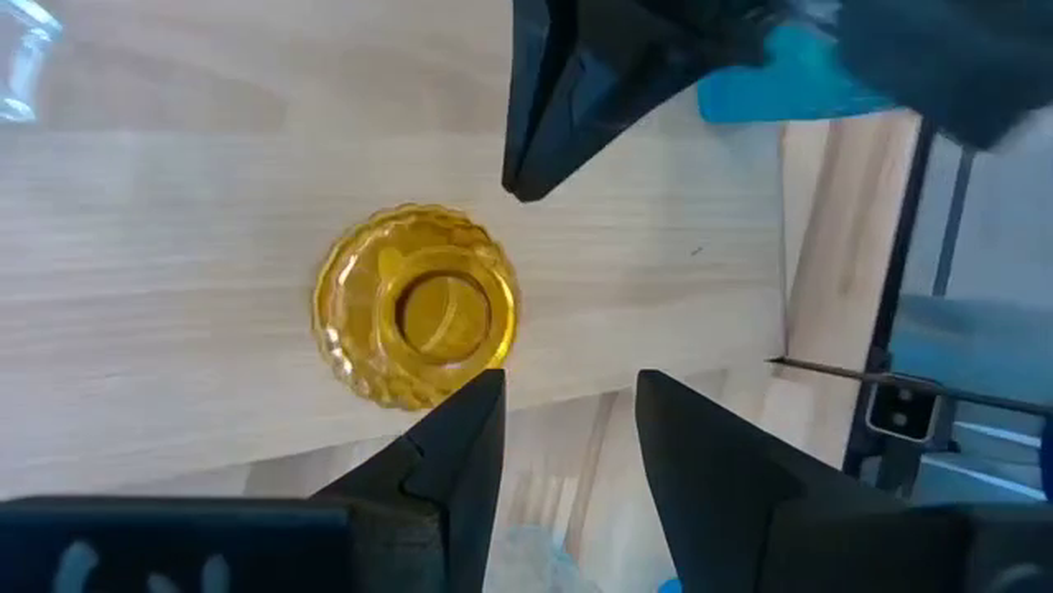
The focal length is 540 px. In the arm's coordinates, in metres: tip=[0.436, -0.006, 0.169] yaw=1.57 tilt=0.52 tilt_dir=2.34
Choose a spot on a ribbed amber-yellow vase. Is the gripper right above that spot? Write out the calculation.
Ribbed amber-yellow vase: pixel (417, 325)
Where the gripper would land: (440, 345)
Error right in the image ≈ -0.026 m
Error up in the image ≈ 0.013 m
Image right, in the arm's axes = (cos(yaw), sin(yaw)) = (cos(1.57), sin(1.57)) = (0.001, 1.000)
Image up, in the arm's axes = (-sin(yaw), cos(yaw)) = (-1.000, 0.001)
Move = error right × image right + error up × image up = -0.026 × (0.001, 1.000) + 0.013 × (-1.000, 0.001) = (-0.013, -0.026) m
Goal = tip + move = (0.436, -0.006) + (-0.013, -0.026) = (0.423, -0.032) m
Length of the move = √((-0.013)² + (-0.026)²) = 0.029 m
Lined up (within 0.02 m)? 0.029 ≥ 0.02, so no
